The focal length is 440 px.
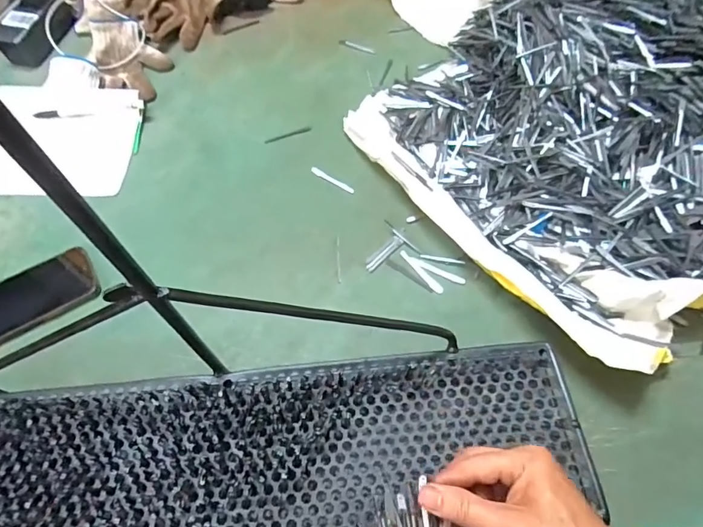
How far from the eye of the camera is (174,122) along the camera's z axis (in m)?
0.661

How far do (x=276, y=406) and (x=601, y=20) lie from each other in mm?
647

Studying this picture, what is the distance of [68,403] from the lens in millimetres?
385

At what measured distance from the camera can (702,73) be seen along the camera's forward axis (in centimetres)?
56.1

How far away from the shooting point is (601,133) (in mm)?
571

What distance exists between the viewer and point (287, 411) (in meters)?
0.382

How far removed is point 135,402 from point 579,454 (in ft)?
1.226

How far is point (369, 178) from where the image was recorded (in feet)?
1.928

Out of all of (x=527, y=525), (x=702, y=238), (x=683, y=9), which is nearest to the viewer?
(x=527, y=525)

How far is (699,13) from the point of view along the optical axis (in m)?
0.561

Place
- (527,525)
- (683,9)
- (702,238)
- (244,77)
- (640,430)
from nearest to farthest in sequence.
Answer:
(527,525)
(640,430)
(702,238)
(683,9)
(244,77)

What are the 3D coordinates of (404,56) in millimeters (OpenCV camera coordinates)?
(85, -335, 718)

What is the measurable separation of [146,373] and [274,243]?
20.4 centimetres

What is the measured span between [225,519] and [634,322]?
0.444 metres

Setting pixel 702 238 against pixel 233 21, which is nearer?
pixel 702 238

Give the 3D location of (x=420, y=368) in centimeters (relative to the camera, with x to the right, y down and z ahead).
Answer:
(6.2, 9.4, 39.7)

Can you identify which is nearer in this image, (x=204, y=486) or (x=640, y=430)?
(x=204, y=486)

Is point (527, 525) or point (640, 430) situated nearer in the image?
point (527, 525)

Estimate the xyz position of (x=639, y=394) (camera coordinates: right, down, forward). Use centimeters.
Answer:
(29.2, 13.3, 45.0)

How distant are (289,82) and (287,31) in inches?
5.02

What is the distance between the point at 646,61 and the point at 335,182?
44.1cm

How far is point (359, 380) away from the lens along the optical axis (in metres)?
0.392

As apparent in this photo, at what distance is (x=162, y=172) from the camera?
1.988ft
